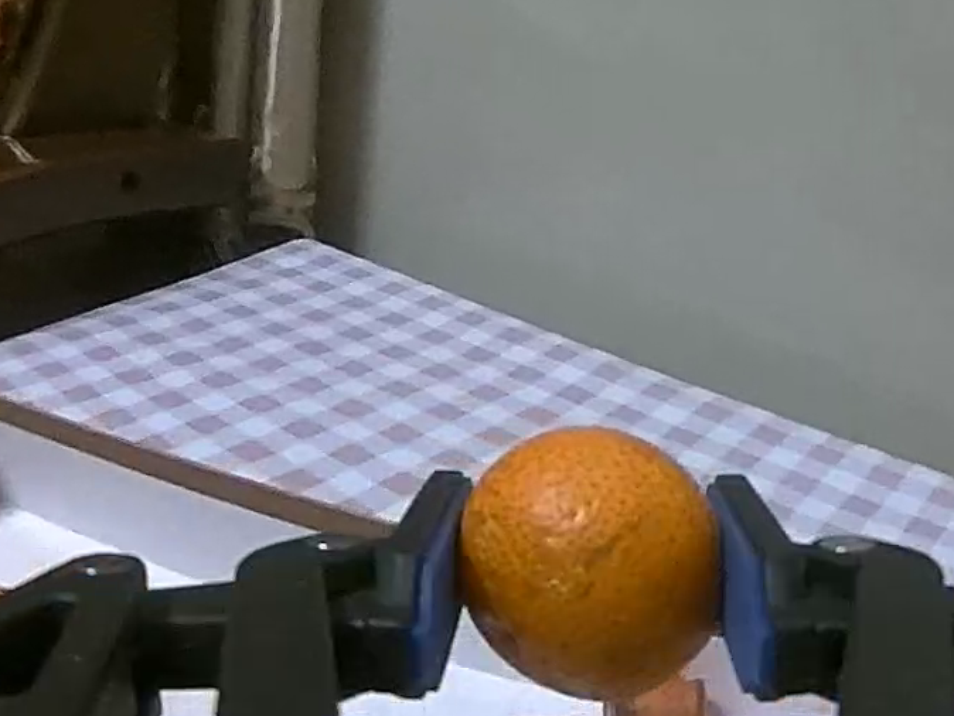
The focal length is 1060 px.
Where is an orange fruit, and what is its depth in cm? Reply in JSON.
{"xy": [588, 542], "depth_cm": 11.7}
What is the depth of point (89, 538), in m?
0.331
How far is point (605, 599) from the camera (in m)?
0.115
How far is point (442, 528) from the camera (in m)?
0.119
